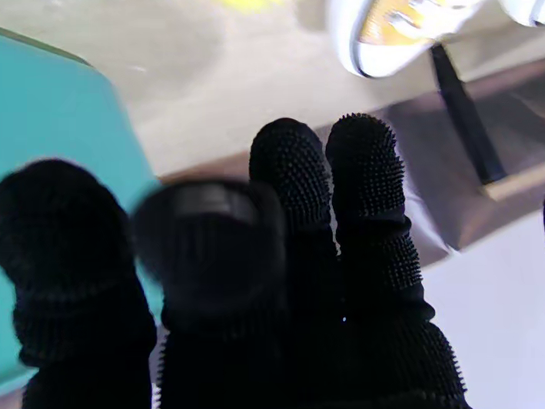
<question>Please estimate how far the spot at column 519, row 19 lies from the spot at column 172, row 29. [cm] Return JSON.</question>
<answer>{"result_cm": 25.7}</answer>
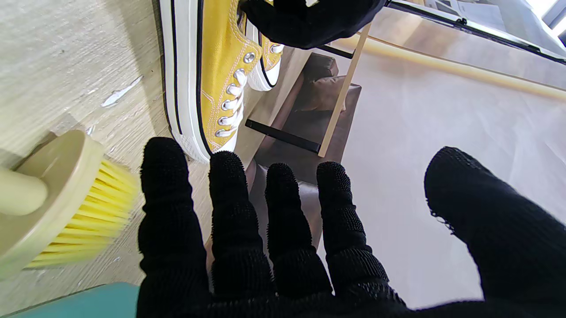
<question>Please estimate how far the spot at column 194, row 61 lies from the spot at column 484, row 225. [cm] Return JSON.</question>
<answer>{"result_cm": 21.5}</answer>
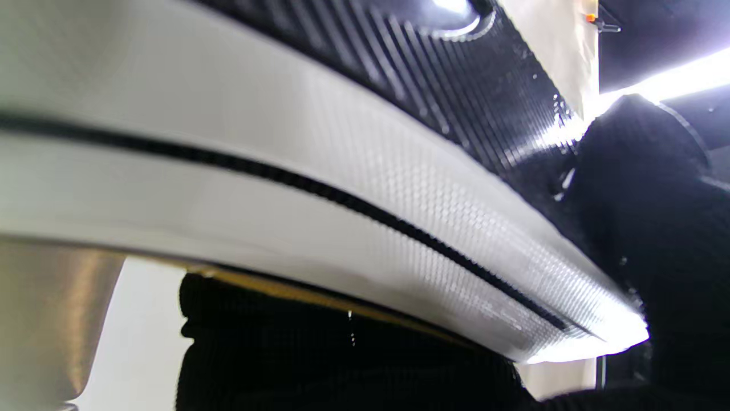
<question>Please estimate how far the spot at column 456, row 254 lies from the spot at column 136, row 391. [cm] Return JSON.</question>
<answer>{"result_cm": 51.7}</answer>
